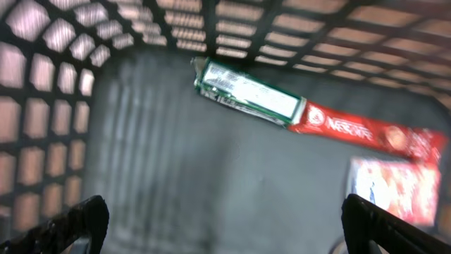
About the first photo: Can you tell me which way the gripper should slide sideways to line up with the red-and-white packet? right
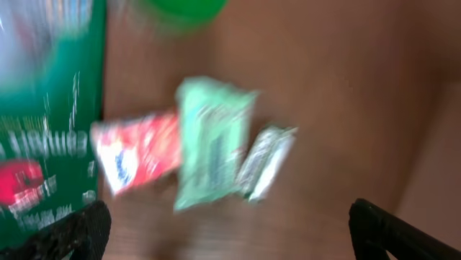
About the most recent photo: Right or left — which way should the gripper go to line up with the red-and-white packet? left
